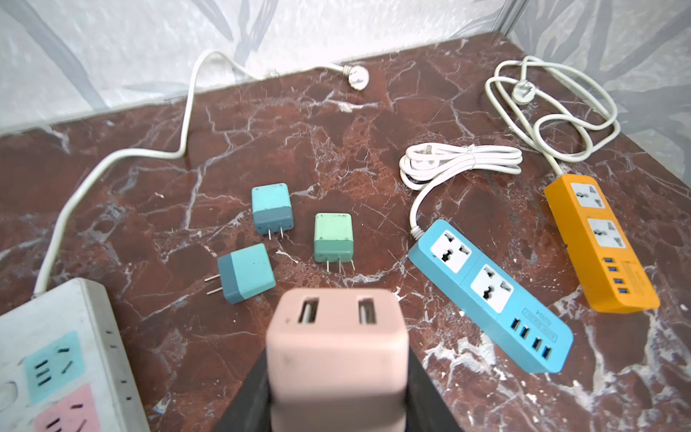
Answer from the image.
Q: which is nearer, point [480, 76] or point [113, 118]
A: Point [113, 118]
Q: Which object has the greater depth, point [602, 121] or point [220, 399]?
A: Point [602, 121]
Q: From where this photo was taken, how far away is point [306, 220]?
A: 296 mm
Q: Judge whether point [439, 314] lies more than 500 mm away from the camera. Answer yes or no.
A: No
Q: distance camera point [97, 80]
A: 341 mm
